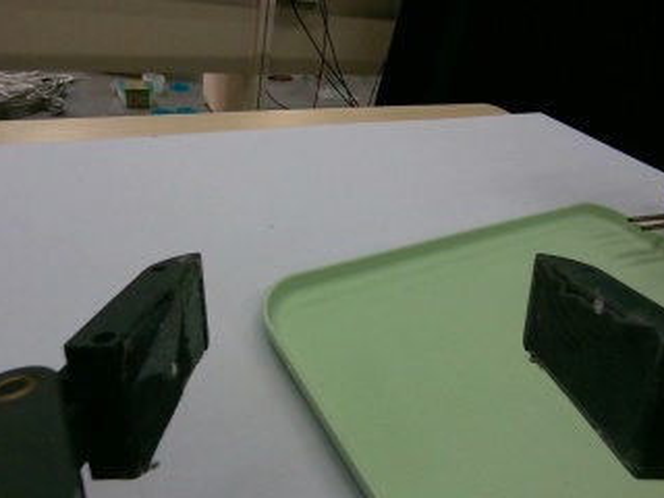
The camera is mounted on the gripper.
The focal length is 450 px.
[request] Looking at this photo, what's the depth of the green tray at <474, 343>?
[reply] 26.8 cm.
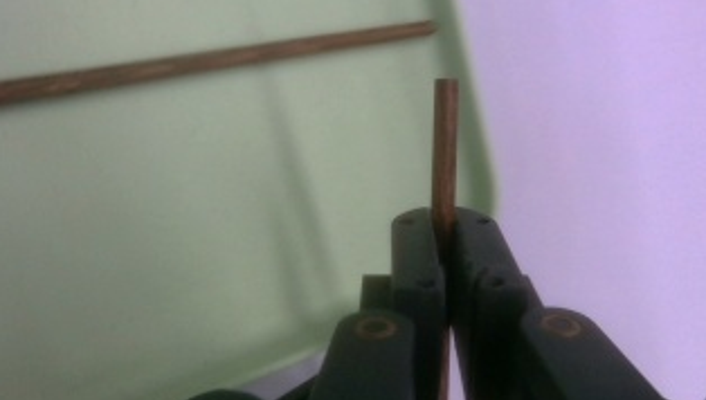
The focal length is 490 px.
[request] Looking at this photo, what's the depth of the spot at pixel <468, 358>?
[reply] 7.6 cm.
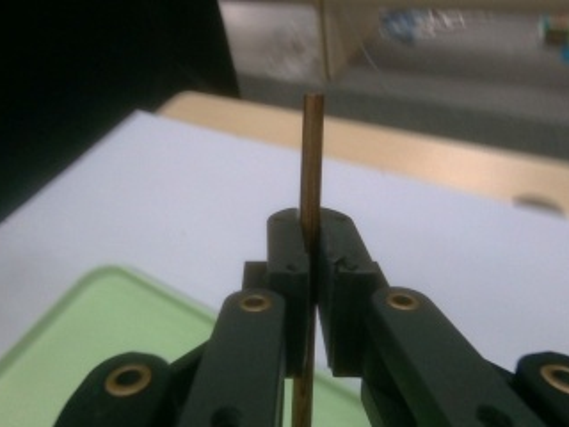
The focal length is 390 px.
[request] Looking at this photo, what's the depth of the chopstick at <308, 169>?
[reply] 10.4 cm.
